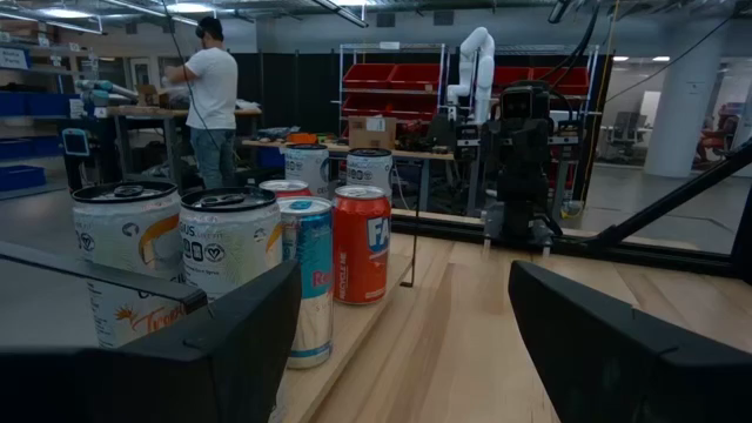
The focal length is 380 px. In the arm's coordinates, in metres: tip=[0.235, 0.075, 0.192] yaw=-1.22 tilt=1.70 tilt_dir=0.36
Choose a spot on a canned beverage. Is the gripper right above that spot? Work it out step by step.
Canned beverage: at (361, 205)
Going straight down, the gripper lands: below the image
Error right in the image ≈ -0.027 m
Error up in the image ≈ 0.273 m
Image right, in the arm's axes = (cos(yaw), sin(yaw)) = (cos(-1.22), sin(-1.22)) = (0.344, -0.939)
Image up, in the arm's axes = (-sin(yaw), cos(yaw)) = (0.939, 0.344)
Move = error right × image right + error up × image up = -0.027 × (0.344, -0.939) + 0.273 × (0.939, 0.344) = (0.247, 0.119) m
Target = tip + move = (0.235, 0.075) + (0.247, 0.119) = (0.482, 0.194) m
Length of the move = √(0.247² + 0.119²) = 0.274 m
Lined up (within 0.02 m)? 0.274 ≥ 0.02, so no
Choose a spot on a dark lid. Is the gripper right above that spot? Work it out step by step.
Dark lid: at (223, 200)
Going straight down, the gripper lands: below the image
Error right in the image ≈ -0.100 m
Error up in the image ≈ 0.112 m
Image right, in the arm's axes = (cos(yaw), sin(yaw)) = (cos(-1.22), sin(-1.22)) = (0.344, -0.939)
Image up, in the arm's axes = (-sin(yaw), cos(yaw)) = (0.939, 0.344)
Move = error right × image right + error up × image up = -0.100 × (0.344, -0.939) + 0.112 × (0.939, 0.344) = (0.071, 0.132) m
Target = tip + move = (0.235, 0.075) + (0.071, 0.132) = (0.306, 0.207) m
Length of the move = √(0.071² + 0.132²) = 0.150 m
Lined up (within 0.02 m)? 0.150 ≥ 0.02, so no
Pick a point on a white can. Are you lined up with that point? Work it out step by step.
White can: at (307, 156)
Going straight down, the gripper lands: below the image
Error right in the image ≈ -0.102 m
Error up in the image ≈ 0.384 m
Image right, in the arm's axes = (cos(yaw), sin(yaw)) = (cos(-1.22), sin(-1.22)) = (0.344, -0.939)
Image up, in the arm's axes = (-sin(yaw), cos(yaw)) = (0.939, 0.344)
Move = error right × image right + error up × image up = -0.102 × (0.344, -0.939) + 0.384 × (0.939, 0.344) = (0.325, 0.228) m
Target = tip + move = (0.235, 0.075) + (0.325, 0.228) = (0.560, 0.303) m
Length of the move = √(0.325² + 0.228²) = 0.397 m
Lined up (within 0.02 m)? 0.397 ≥ 0.02, so no
